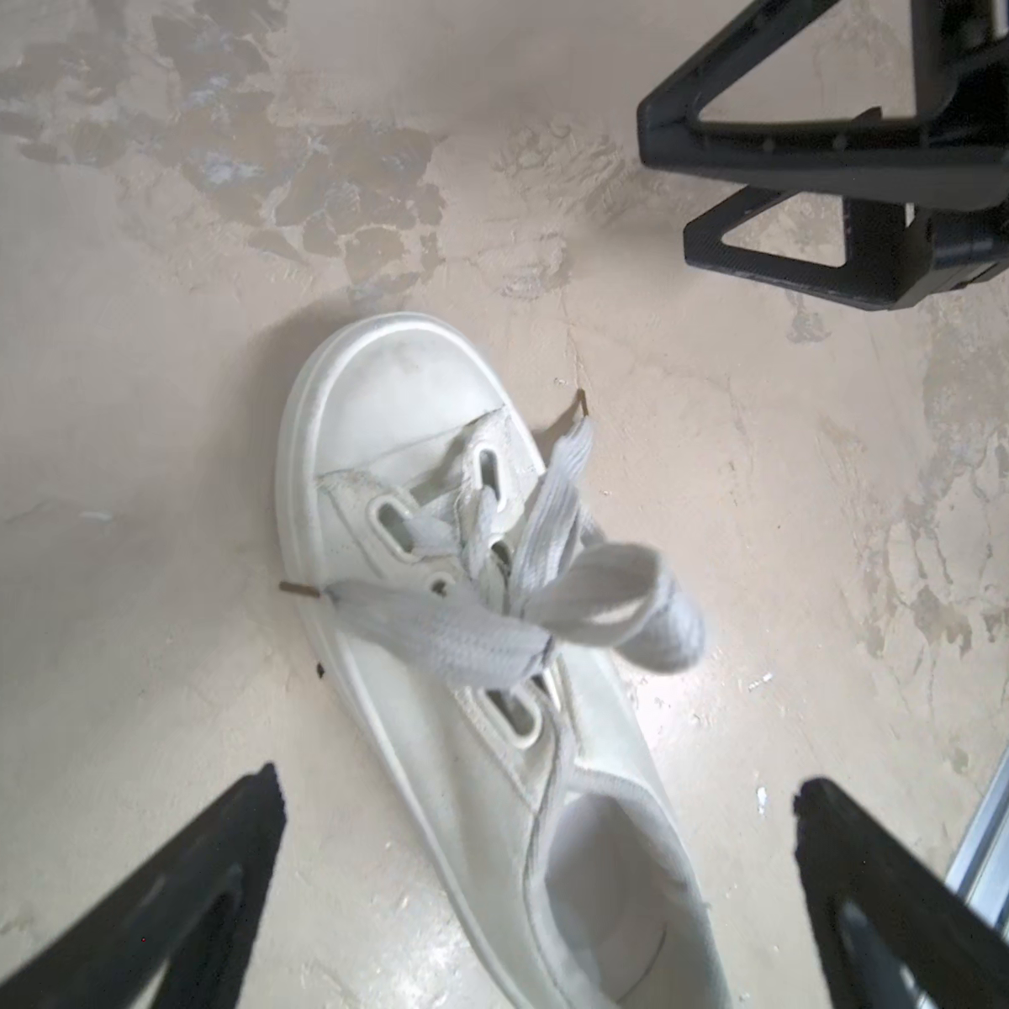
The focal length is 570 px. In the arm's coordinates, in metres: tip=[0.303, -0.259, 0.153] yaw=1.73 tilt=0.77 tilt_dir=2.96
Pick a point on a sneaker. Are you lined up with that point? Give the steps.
Sneaker: at (488, 667)
Going straight down, the gripper lands at: (451, 743)
Offset right in the image ≈ 0.001 m
Offset up in the image ≈ 0.021 m
Image right, in the arm's axes = (cos(yaw), sin(yaw)) = (cos(1.73), sin(1.73)) = (-0.159, 0.987)
Image up, in the arm's axes = (-sin(yaw), cos(yaw)) = (-0.987, -0.159)
Move = offset right × image right + offset up × image up = 0.001 × (-0.159, 0.987) + 0.021 × (-0.987, -0.159) = (-0.021, -0.002) m
Goal = tip + move = (0.303, -0.259) + (-0.021, -0.002) = (0.282, -0.261) m
Distance to move = √((-0.021)² + (-0.002)²) = 0.021 m
Lined up (within 0.02 m)? 0.021 ≥ 0.02, so no
